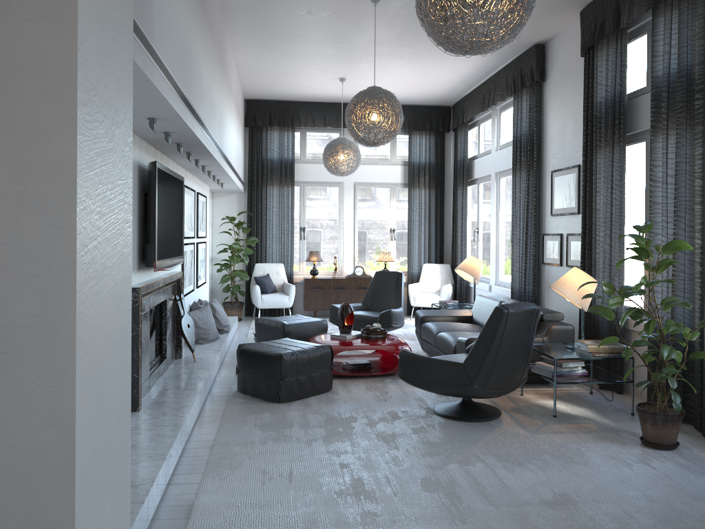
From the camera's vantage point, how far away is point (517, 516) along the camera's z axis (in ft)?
8.82

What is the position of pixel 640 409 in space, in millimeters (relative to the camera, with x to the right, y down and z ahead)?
(1718, 1010, 3638)

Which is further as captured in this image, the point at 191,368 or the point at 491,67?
the point at 491,67

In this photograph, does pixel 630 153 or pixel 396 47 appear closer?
pixel 630 153

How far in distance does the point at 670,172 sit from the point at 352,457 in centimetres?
291

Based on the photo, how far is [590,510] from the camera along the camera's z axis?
9.03 feet

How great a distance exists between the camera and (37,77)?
783 millimetres

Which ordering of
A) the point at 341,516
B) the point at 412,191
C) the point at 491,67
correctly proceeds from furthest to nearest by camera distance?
the point at 412,191 > the point at 491,67 > the point at 341,516

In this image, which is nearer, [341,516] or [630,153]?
[341,516]

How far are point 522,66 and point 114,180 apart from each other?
647 centimetres

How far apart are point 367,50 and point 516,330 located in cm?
404

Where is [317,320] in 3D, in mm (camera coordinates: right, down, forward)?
(-368, 836, 6332)

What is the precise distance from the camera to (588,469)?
10.7 feet

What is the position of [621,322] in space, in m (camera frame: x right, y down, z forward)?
(1.62, 0.49, 3.68)

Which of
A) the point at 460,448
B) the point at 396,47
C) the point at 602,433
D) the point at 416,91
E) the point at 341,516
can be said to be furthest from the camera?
the point at 416,91

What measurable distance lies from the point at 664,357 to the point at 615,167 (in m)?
1.94

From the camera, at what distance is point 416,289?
9.12 meters

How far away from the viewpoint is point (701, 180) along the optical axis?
154 inches

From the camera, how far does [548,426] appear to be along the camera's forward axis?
4.02 m

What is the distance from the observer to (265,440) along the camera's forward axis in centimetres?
369

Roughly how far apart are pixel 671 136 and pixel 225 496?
3681mm

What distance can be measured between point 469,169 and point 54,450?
8615mm

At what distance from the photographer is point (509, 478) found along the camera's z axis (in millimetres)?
3126
